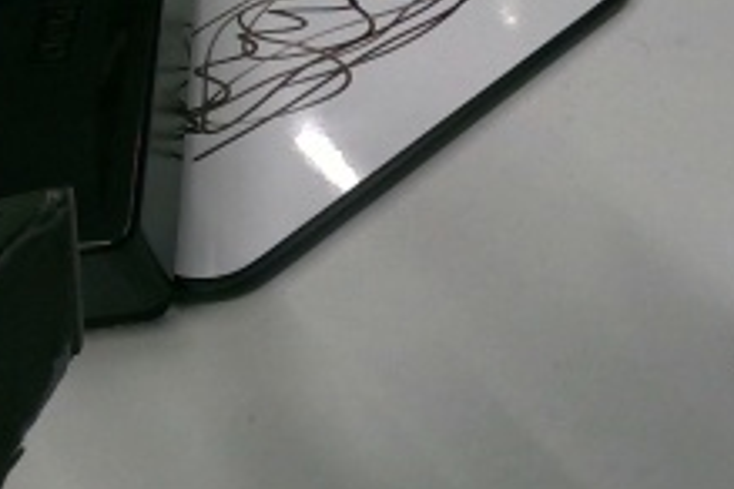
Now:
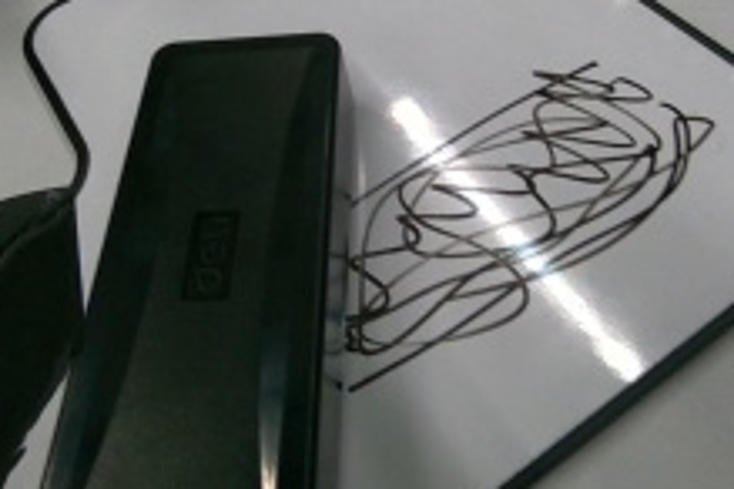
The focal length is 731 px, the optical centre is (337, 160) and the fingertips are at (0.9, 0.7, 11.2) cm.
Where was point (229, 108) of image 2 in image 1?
out of view
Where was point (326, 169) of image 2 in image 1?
out of view
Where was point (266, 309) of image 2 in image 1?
[102, 63]
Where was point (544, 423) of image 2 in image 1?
[363, 163]
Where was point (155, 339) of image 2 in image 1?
[1, 92]
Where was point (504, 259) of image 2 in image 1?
[330, 54]
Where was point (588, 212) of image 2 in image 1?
[401, 15]
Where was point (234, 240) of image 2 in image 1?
[76, 23]
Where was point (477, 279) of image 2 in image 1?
[306, 70]
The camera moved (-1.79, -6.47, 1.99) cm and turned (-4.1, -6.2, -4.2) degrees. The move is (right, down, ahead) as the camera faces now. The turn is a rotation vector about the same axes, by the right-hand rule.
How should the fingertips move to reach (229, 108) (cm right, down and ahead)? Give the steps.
Same point in image 1: out of view, so can't triangulate
Depth by eye ≈ 17.2 cm
Right of the camera = (x - centre x) * depth / focal length = (229 - 337) * 17.2 / 731 = -2.5 cm
Down from the camera = (y - centre y) * depth / focal length = (108 - 160) * 17.2 / 731 = -1.2 cm
From the fingertips = (right, down, depth) - fingertips = (-2.5, -1.2, 17.2) - (0.9, 0.7, 11.2) = (-3.4, -1.9, 6.0) cm
Between the fingers? no
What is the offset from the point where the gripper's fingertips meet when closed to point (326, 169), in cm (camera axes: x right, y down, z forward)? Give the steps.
Same point in image 1: out of view, so can't triangulate
Depth by eye ≈ 15.9 cm
Right of the camera = (x - centre x) * depth / focal length = (326 - 337) * 15.9 / 731 = -0.2 cm
Down from the camera = (y - centre y) * depth / focal length = (169 - 160) * 15.9 / 731 = 0.2 cm
From the fingertips = (right, down, depth) - fingertips = (-0.2, 0.2, 15.9) - (0.9, 0.7, 11.2) = (-1.1, -0.5, 4.7) cm
Between the fingers? no
